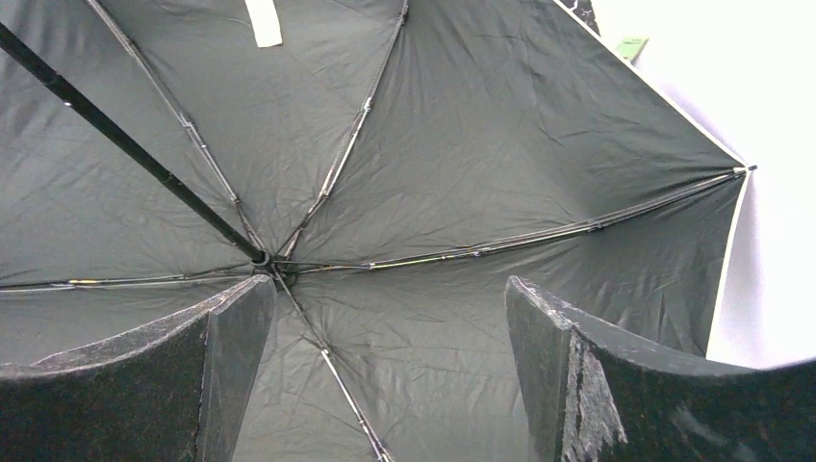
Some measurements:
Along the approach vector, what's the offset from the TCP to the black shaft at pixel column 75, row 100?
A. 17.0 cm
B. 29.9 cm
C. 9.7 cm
C

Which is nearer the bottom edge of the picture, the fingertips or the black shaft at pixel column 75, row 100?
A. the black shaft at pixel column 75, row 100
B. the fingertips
B

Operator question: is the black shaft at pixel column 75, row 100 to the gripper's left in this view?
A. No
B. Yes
B

